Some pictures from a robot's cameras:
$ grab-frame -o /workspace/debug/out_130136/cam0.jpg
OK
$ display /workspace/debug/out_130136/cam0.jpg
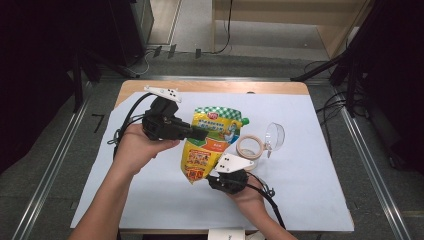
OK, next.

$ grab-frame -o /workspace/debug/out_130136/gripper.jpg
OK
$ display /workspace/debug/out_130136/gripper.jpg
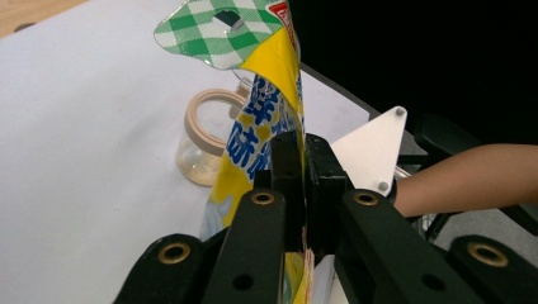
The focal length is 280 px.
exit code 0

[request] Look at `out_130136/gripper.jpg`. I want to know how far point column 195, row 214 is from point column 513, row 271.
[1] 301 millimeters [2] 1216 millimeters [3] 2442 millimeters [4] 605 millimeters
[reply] 1
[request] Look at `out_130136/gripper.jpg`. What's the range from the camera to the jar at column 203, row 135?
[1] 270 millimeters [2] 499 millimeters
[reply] 1
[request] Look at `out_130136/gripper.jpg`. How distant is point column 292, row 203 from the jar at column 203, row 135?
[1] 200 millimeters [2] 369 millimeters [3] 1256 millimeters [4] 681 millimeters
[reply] 1
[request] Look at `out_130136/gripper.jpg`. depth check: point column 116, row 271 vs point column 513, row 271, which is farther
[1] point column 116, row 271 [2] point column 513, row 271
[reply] 1
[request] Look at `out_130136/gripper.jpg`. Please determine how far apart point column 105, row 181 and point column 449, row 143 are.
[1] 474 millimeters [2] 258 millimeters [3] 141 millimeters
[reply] 1
